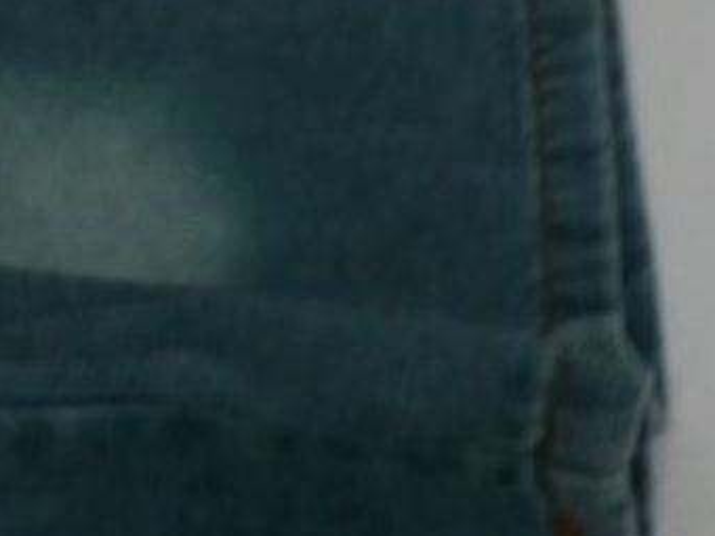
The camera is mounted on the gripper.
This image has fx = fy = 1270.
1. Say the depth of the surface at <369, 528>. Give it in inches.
9.9
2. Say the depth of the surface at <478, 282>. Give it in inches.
11.1
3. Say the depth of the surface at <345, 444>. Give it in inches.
9.7
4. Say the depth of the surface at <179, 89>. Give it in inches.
12.6
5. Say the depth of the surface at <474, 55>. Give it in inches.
12.2
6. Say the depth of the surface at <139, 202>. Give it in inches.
12.1
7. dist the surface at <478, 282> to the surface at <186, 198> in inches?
2.9
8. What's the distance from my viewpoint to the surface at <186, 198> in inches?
12.0
